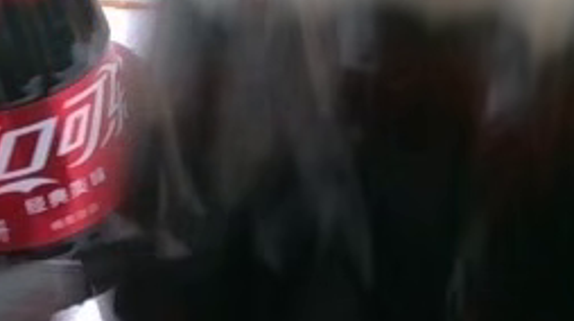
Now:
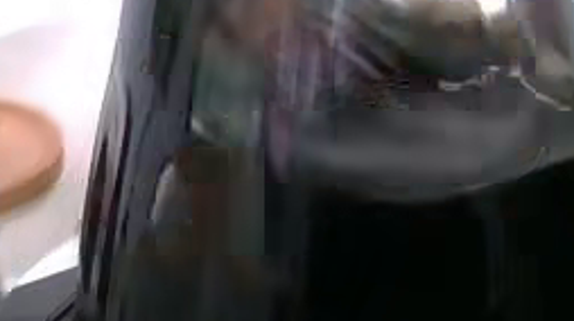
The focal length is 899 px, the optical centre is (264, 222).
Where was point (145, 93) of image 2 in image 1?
moved
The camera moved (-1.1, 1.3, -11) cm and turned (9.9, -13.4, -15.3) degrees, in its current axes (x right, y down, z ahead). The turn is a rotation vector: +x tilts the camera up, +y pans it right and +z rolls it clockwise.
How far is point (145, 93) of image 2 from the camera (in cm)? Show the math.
In image 1: it moved, so can't triangulate
Depth ≈ 6.9 cm
